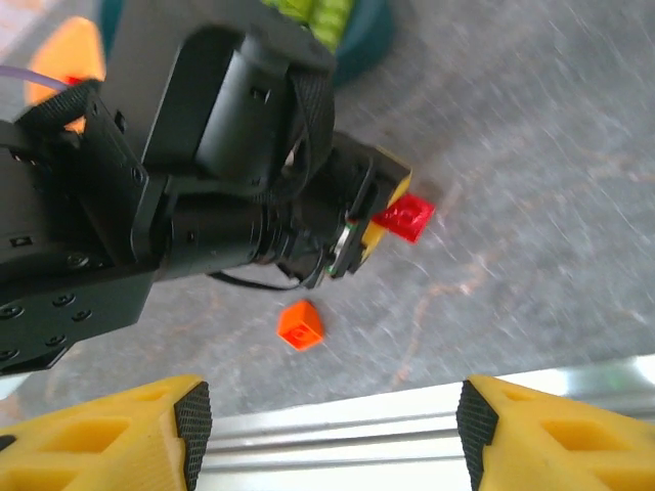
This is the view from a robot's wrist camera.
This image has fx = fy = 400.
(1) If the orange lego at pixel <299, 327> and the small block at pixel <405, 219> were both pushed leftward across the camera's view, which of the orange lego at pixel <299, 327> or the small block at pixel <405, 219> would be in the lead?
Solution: The orange lego.
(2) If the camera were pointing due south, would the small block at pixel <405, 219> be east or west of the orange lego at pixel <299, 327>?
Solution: West.
